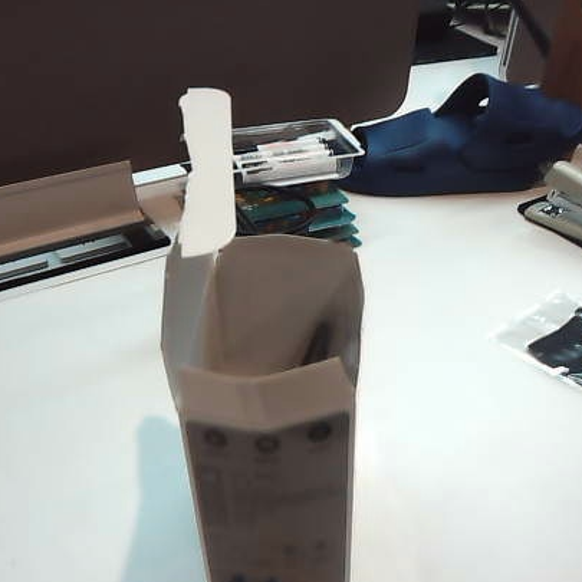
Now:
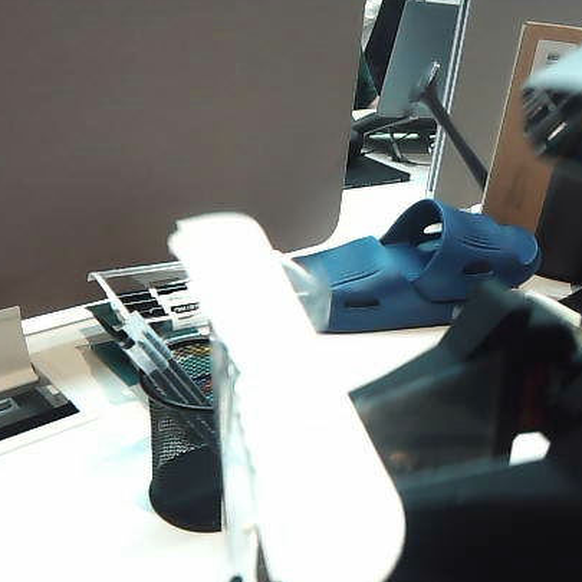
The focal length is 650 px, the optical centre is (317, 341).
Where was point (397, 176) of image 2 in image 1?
[483, 49]
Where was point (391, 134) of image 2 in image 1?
[486, 5]
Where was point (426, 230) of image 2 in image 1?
[480, 104]
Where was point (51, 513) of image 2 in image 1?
[149, 309]
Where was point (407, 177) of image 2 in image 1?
[493, 50]
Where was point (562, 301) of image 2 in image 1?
out of view
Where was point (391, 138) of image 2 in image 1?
[485, 9]
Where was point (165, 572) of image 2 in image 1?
hidden
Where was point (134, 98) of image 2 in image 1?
out of view
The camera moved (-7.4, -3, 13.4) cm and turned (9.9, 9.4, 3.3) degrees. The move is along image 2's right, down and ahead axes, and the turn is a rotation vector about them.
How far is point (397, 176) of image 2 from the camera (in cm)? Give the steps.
Match in image 1: (483, 49)
Lens distortion: small
Corrected for the turn = (483, 49) rotated by (-9.9, -9.4, -3.3) degrees = (354, 176)
Shift in x = 354 - 397 = -43 px
Pixels from centre = 354 - 317 = 37 px
Depth = (focal length * move right - pixels from centre * move ahead) / shift = (650 * (-7.4) - 37 * 13.4) / (-43) = (-4810 - 495.8) / (-43) = -5305.8 / (-43) = 123.4 cm
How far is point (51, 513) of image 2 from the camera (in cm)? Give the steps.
Match in image 1: (149, 309)
Lens distortion: small
Corrected for the turn = (149, 309) rotated by (-9.9, -9.4, -3.3) degrees = (29, 437)
Shift in y = 437 - 513 = -76 px
Pixels from centre = 437 - 341 = 96 px
Depth = (focal length * move down - pixels from centre * move ahead) / shift = (650 * (-3) - 96 * 13.4) / (-76) = (-1950 - 1286.4) / (-76) = -3236.4 / (-76) = 42.6 cm
